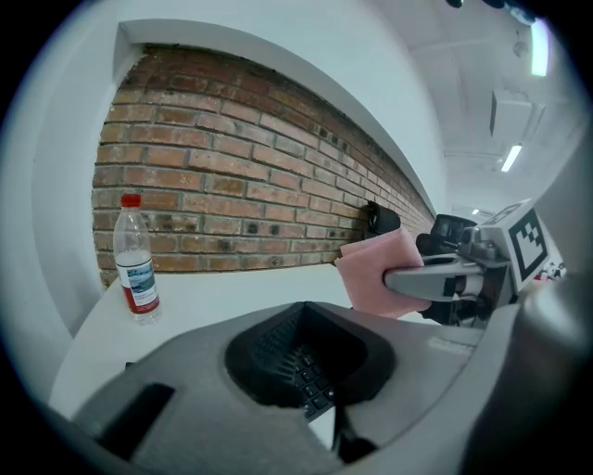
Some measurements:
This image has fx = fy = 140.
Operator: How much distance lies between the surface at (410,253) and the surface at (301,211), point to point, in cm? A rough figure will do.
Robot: About 42 cm.
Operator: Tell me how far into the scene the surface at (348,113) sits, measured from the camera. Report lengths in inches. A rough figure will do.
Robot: About 18 in.
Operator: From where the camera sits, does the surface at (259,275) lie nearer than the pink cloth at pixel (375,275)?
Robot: No.
